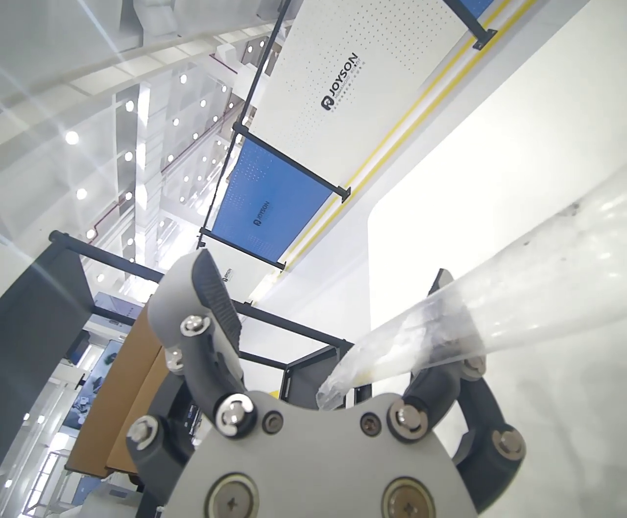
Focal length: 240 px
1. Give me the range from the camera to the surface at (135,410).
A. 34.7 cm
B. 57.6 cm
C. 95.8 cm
A
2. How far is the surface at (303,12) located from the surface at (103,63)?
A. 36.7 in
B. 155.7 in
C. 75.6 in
B
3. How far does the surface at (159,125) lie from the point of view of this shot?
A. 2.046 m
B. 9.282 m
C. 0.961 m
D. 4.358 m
D
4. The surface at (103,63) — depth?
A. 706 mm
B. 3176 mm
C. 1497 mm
B
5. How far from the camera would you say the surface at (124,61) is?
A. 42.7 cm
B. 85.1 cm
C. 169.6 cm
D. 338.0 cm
D
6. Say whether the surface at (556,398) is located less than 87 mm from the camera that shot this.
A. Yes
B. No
B
